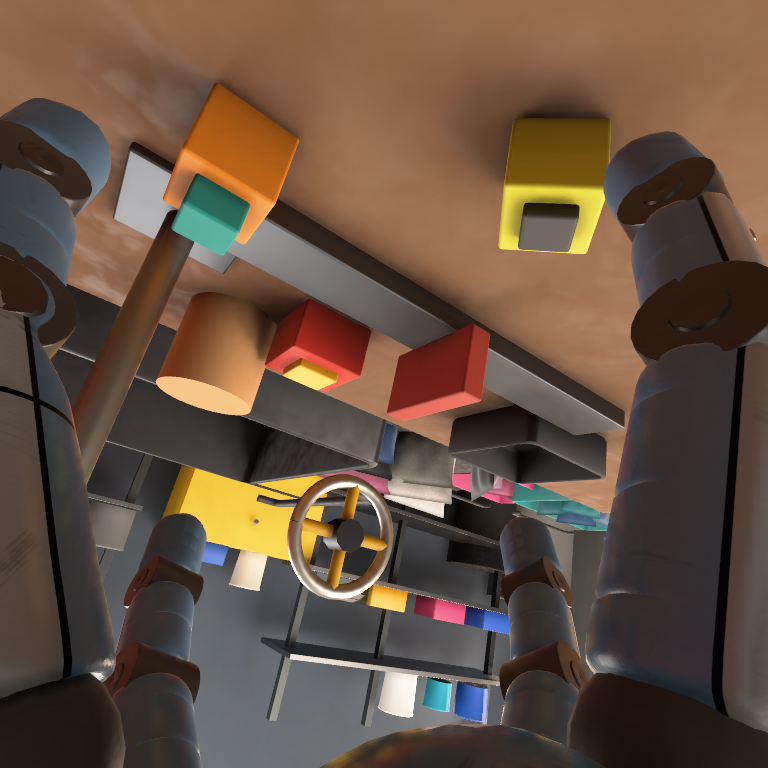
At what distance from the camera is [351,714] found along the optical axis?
3.636m

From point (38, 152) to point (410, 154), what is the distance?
0.730ft

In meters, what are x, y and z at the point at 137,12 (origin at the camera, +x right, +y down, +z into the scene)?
(-0.116, -0.175, 0.228)

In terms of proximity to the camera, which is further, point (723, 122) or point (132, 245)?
point (132, 245)

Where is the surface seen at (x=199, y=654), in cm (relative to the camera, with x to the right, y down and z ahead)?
(-120.2, 176.2, 315.4)

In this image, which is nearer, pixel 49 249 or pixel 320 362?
pixel 49 249

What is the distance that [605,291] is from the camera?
1.122 ft

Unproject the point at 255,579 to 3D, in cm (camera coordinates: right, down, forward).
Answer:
(-82.8, 126.0, 312.1)

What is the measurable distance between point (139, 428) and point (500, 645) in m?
4.421

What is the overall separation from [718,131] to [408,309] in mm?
214

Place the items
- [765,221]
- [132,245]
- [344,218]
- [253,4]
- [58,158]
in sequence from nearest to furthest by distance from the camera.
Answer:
[58,158]
[253,4]
[765,221]
[344,218]
[132,245]

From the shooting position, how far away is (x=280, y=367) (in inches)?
18.25

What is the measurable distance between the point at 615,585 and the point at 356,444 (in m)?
0.799

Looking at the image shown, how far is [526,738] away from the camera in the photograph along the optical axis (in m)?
0.032

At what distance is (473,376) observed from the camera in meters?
0.363

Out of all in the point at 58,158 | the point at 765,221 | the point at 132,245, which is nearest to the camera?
the point at 58,158

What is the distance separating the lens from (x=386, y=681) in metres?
3.319

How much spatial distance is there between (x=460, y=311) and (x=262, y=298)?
0.185m

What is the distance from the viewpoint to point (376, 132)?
261 mm

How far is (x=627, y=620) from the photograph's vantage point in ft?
0.149

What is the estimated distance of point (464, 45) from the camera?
0.212 m

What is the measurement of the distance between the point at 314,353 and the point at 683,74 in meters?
0.306

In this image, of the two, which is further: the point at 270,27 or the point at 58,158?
the point at 270,27
